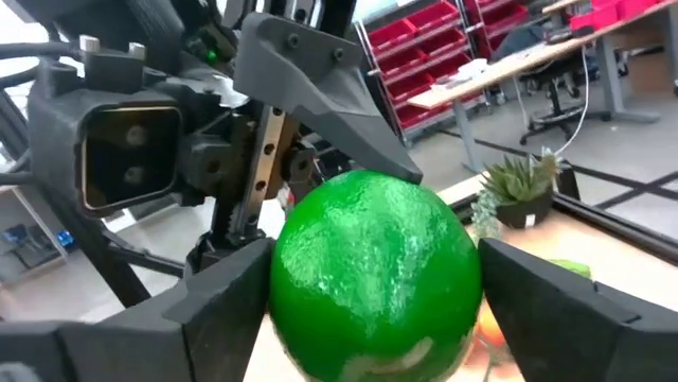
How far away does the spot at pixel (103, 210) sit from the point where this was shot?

It's about 13.6 centimeters away.

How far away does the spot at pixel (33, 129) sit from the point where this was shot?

It's about 13.2 centimeters away.

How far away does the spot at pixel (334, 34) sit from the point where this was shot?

It's about 16.4 centimeters away.

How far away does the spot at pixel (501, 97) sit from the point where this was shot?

It's about 427.2 centimeters away.

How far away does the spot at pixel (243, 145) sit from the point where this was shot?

It's about 16.2 centimeters away.

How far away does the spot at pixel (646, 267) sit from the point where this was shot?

It's about 38.0 centimeters away.

